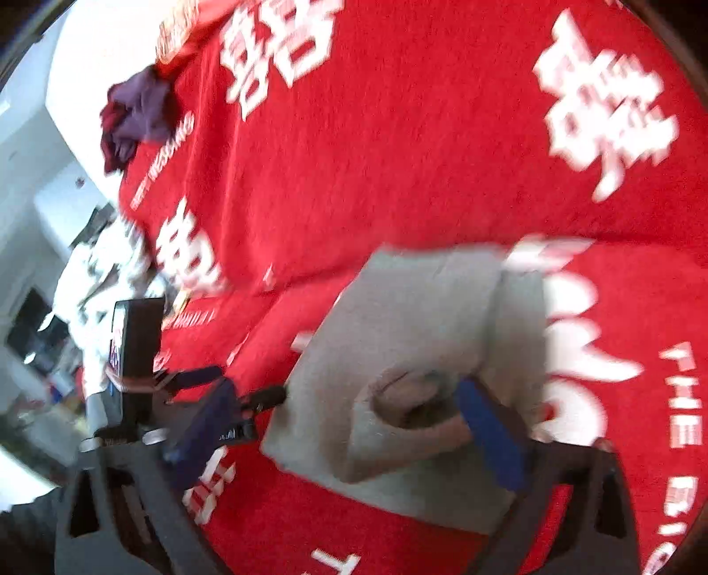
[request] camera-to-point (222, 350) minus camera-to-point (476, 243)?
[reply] 19.9 centimetres
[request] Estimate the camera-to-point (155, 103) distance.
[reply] 35.5 centimetres
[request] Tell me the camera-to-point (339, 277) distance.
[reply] 47.2 centimetres
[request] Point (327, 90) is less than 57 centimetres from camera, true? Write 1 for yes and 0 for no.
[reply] 1
